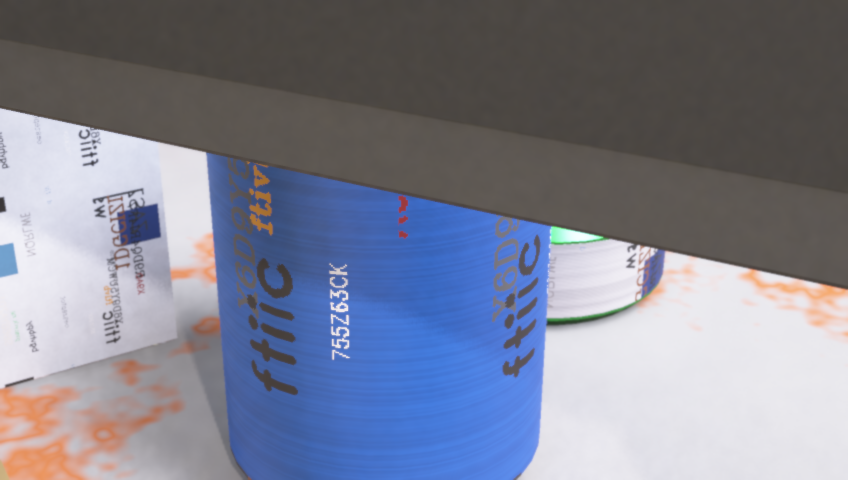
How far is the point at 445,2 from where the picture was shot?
0.14 meters

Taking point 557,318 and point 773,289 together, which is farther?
point 773,289

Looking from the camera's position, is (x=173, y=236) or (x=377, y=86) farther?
(x=173, y=236)

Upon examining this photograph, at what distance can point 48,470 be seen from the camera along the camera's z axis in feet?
0.98

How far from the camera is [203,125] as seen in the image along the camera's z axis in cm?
16.2

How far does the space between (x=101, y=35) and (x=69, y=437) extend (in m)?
0.18

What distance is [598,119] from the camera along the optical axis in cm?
13.3

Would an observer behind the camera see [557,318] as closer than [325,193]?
No

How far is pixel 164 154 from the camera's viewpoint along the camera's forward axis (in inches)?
19.47

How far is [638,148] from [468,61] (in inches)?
0.88

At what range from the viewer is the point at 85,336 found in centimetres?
34.0

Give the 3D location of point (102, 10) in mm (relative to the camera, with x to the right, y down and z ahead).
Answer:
(-44, -31, 161)

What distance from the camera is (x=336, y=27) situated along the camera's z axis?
0.475 ft

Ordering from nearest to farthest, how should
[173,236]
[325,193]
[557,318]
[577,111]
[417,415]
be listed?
[577,111] → [325,193] → [417,415] → [557,318] → [173,236]

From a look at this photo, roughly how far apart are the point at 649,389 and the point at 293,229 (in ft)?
0.45

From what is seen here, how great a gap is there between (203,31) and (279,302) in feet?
0.35

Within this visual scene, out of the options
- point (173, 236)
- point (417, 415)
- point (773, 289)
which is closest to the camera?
point (417, 415)

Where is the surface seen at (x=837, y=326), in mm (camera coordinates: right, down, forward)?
(129, 27, 368)

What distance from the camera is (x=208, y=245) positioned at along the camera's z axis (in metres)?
0.42

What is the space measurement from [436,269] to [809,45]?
13.4cm

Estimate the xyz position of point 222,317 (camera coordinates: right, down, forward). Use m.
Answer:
(-0.048, 0.018, 0.278)

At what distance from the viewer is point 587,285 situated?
14.10 inches

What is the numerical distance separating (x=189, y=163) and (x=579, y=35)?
0.37 metres
